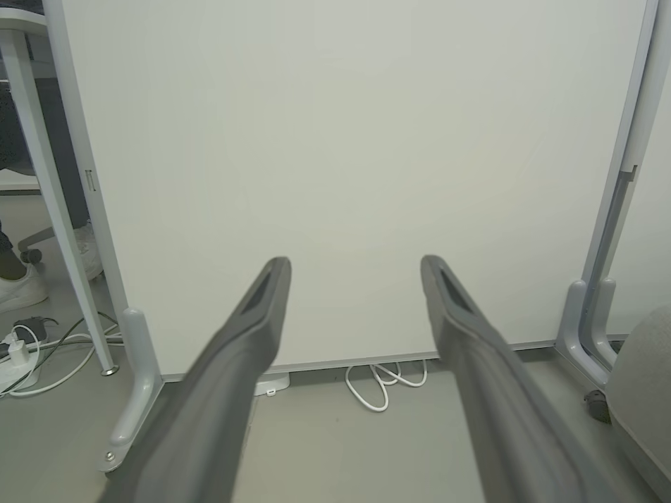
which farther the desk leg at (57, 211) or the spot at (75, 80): the desk leg at (57, 211)
